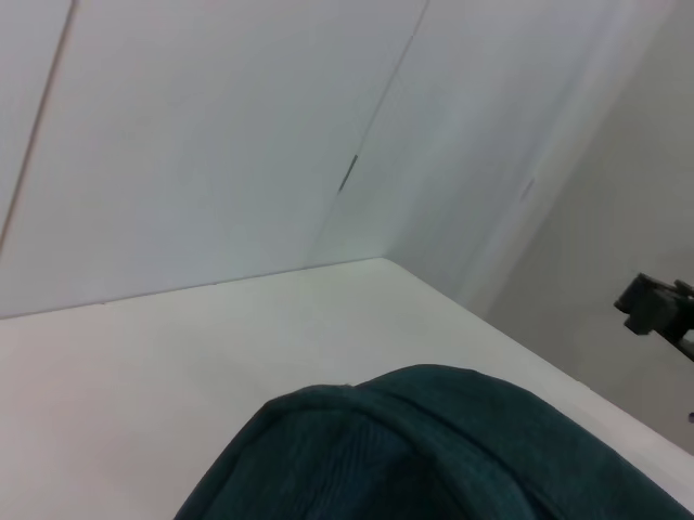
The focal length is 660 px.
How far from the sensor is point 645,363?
1564 mm

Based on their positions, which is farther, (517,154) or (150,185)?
(517,154)

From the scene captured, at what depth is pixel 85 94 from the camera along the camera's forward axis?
1.268ft

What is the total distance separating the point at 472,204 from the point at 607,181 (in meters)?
0.65

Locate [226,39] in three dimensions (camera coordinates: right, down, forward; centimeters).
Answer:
(-7.7, -15.1, 44.9)

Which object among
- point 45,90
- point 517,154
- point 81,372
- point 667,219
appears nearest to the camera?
point 45,90

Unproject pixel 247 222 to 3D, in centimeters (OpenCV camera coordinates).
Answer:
(-8.3, -3.7, 59.9)

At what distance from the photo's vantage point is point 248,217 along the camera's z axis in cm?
59.5

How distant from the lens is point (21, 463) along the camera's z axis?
13.85 inches

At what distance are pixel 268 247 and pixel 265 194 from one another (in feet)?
0.25

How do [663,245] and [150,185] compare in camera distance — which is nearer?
[150,185]

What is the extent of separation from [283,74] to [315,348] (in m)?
0.25

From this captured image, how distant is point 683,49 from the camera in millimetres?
1471

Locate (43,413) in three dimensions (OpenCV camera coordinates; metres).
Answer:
(-0.172, 0.088, 0.389)

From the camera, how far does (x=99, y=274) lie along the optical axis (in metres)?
0.48

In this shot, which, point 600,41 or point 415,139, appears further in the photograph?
point 600,41

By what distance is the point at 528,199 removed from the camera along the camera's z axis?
4.547 feet

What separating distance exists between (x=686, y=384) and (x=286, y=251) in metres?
1.23

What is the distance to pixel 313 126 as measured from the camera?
0.59m

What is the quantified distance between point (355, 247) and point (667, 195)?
39.63 inches

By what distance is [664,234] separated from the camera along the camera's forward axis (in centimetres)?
152.2

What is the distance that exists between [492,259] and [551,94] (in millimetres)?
451

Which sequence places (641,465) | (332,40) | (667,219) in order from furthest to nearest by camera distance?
(667,219)
(641,465)
(332,40)
